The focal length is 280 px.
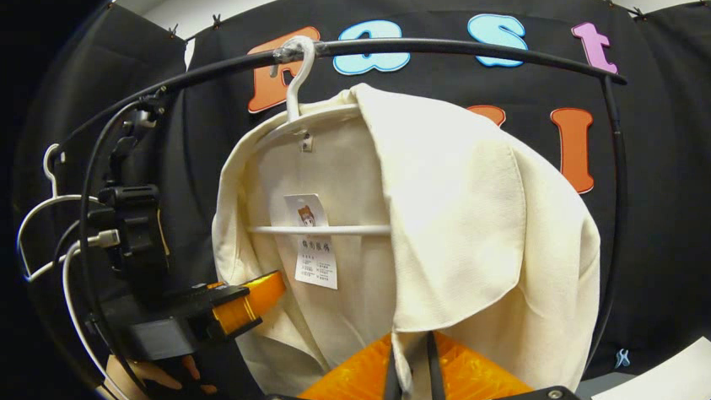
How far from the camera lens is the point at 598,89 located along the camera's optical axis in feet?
1.890

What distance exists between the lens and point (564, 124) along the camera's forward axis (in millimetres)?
636

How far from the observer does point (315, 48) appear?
21.8cm

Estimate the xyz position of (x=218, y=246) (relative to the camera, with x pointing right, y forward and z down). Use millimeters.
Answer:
(-177, 305, 64)

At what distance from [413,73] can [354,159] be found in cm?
68.6

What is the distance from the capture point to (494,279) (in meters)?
0.110

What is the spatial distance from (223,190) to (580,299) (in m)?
0.328

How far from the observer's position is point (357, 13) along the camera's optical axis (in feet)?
2.567

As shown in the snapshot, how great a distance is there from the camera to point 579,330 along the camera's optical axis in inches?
3.92

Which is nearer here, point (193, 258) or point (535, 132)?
point (535, 132)

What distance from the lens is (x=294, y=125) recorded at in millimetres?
231

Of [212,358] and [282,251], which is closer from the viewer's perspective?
[282,251]

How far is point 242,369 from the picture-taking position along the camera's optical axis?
2.770 ft

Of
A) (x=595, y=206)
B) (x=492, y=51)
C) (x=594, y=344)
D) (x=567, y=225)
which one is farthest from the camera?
(x=595, y=206)

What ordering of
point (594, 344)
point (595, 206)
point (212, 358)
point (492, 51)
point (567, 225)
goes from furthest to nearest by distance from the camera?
point (212, 358)
point (595, 206)
point (594, 344)
point (492, 51)
point (567, 225)

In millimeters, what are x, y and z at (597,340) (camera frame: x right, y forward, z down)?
(434, 278, 306)

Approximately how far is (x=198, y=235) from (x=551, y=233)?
107.8 centimetres

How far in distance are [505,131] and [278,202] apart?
70.0 cm

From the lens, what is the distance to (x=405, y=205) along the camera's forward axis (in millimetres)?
122

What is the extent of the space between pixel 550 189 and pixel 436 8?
0.991 metres

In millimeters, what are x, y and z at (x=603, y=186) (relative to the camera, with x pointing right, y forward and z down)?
(841, 631, -60)

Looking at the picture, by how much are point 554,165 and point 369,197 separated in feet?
2.537

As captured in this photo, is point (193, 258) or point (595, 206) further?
point (193, 258)
